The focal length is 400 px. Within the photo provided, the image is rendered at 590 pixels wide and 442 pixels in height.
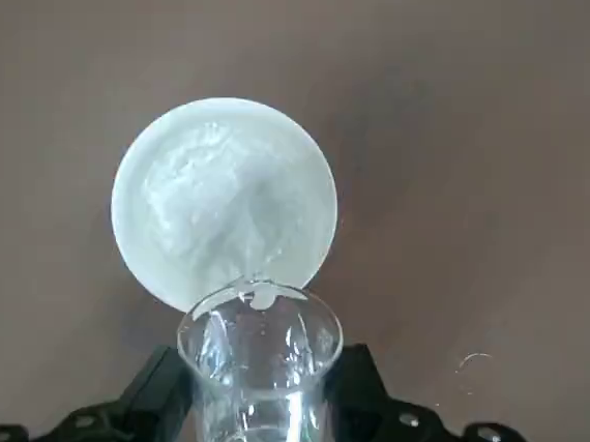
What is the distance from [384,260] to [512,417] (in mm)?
191

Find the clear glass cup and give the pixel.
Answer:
(260,343)

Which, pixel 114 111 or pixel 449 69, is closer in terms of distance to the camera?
pixel 114 111

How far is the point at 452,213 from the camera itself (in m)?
0.291

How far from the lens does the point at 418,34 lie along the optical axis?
0.265 meters

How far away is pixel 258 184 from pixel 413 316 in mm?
160

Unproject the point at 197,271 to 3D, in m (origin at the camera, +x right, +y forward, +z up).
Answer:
(-0.055, 0.223, -0.029)

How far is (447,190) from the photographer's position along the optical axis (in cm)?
28.7

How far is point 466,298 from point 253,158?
0.652 ft

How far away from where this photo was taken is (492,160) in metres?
0.290

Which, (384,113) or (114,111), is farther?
(384,113)

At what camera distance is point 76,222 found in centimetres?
24.0

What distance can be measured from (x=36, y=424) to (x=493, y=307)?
1.104 feet

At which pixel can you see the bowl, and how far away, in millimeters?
[225, 200], 228 millimeters

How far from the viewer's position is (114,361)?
0.259 m

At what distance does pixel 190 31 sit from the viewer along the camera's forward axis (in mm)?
237

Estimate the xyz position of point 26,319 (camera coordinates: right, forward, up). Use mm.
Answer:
(-167, 243, -61)

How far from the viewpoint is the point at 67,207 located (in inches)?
9.37

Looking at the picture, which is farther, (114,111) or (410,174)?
(410,174)
